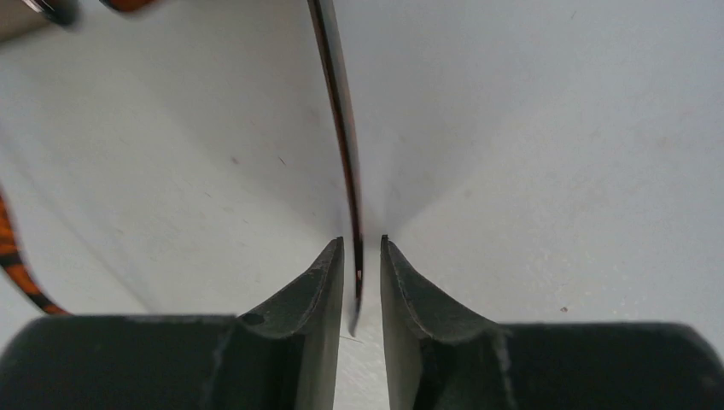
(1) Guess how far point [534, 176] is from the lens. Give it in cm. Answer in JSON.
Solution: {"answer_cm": 13.7}
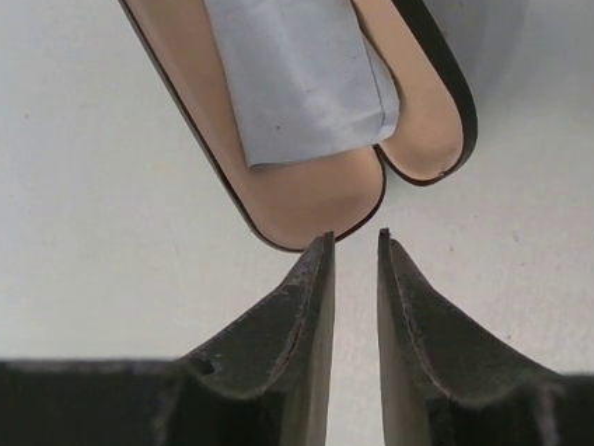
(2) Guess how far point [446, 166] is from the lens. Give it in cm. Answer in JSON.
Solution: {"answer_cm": 22.8}
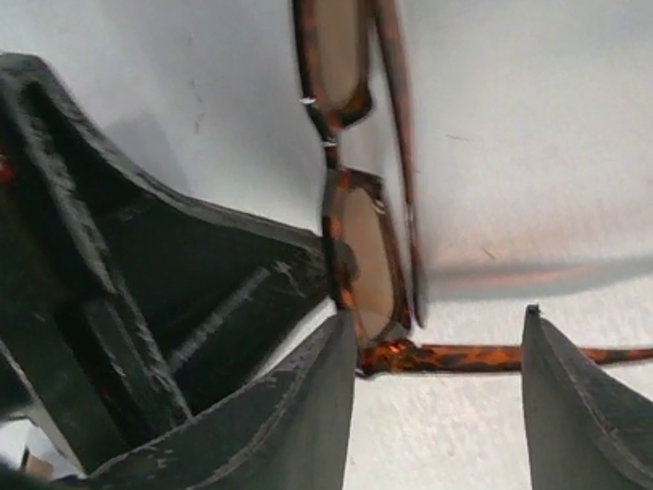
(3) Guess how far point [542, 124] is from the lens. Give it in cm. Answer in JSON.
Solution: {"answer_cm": 21.3}
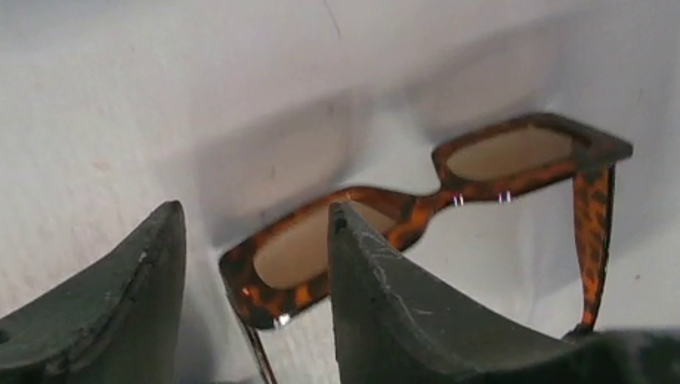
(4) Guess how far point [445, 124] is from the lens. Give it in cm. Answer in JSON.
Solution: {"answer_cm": 24.0}
